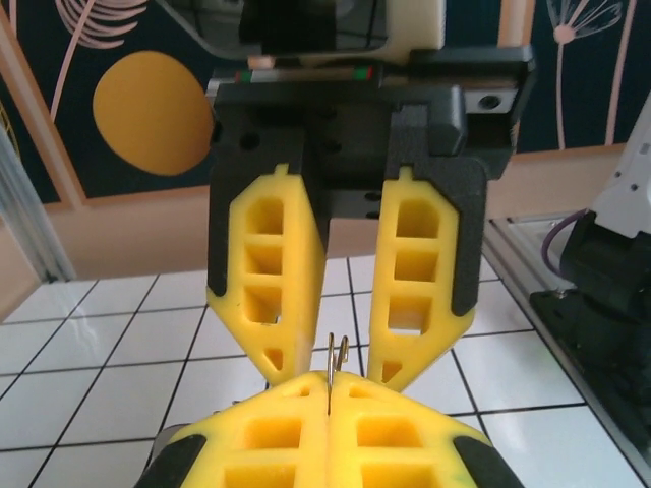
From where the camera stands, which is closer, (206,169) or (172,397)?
(172,397)

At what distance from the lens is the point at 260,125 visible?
0.120 metres

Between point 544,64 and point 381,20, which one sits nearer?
point 381,20

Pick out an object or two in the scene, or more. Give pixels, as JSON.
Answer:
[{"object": "keyring", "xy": [331, 356]}]

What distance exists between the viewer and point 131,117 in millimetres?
600

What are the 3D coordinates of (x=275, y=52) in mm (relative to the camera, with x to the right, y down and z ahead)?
(-13, -52, 108)

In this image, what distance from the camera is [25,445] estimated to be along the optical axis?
0.385m

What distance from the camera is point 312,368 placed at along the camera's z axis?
0.434 m

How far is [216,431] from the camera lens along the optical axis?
0.215 ft

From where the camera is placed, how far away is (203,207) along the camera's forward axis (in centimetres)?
67.3

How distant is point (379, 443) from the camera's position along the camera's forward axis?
0.241 ft

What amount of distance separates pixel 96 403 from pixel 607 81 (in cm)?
78.7

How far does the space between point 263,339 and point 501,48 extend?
0.106 meters

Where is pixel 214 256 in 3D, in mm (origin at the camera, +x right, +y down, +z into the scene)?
(-30, 3, 112)

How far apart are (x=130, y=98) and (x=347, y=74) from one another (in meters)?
0.579

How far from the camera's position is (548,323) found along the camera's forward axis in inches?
17.70

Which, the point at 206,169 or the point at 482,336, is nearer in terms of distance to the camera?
the point at 482,336
